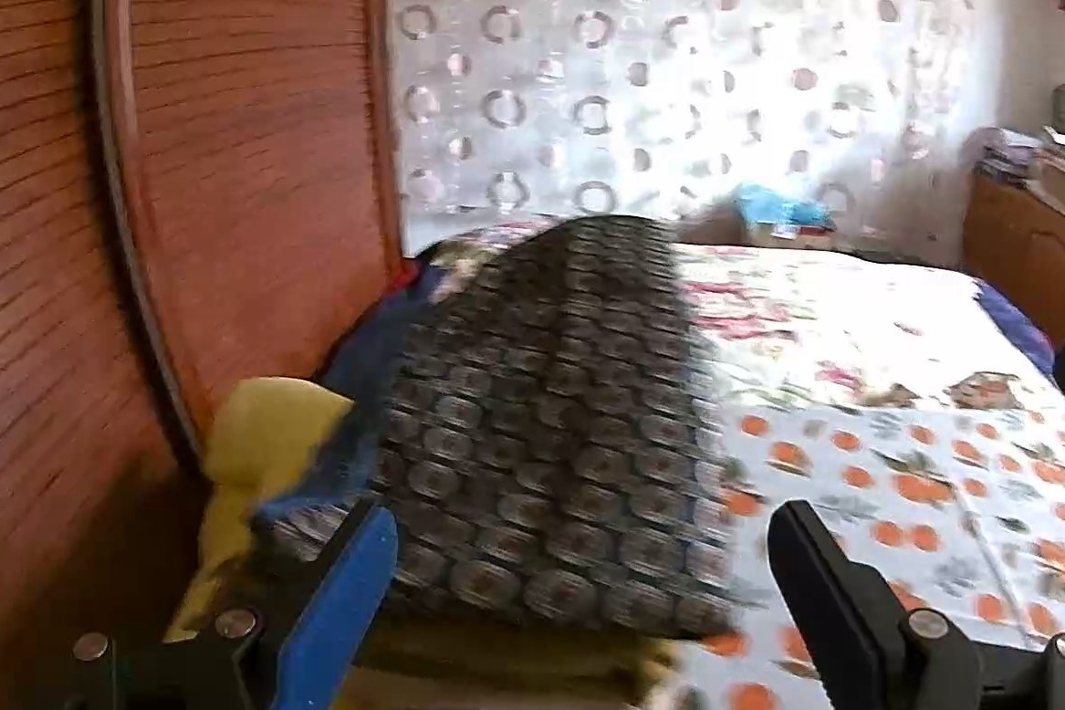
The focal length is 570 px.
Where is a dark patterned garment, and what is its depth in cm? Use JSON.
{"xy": [547, 462], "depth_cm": 21.2}
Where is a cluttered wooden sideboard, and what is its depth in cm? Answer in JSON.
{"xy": [1053, 264], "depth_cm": 139.7}
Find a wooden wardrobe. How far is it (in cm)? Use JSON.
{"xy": [130, 198], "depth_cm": 41.7}
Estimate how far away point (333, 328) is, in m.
0.927
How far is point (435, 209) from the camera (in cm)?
205.2
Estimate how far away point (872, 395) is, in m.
0.852
